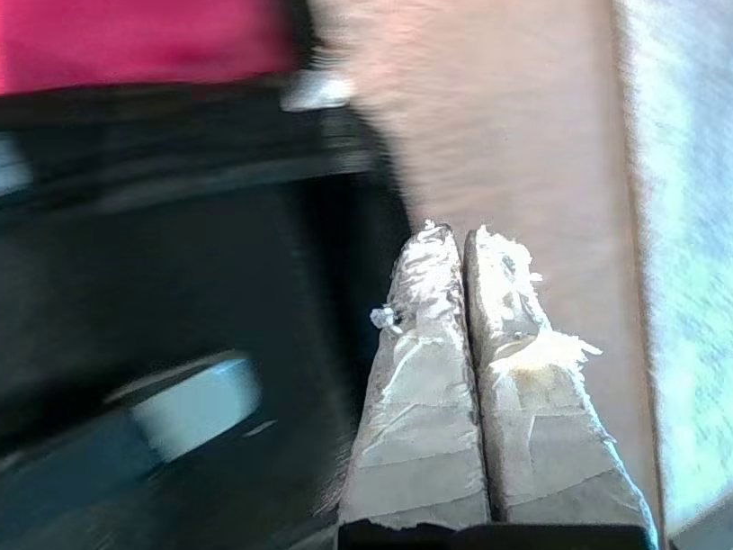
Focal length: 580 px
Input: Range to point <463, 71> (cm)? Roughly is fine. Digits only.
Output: 33
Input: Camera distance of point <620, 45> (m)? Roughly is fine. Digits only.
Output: 0.36
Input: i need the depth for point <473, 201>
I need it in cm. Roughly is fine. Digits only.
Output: 37
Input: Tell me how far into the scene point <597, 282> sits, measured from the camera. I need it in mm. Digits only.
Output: 445
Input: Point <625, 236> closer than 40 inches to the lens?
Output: Yes.
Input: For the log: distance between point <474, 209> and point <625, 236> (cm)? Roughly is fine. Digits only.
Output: 14
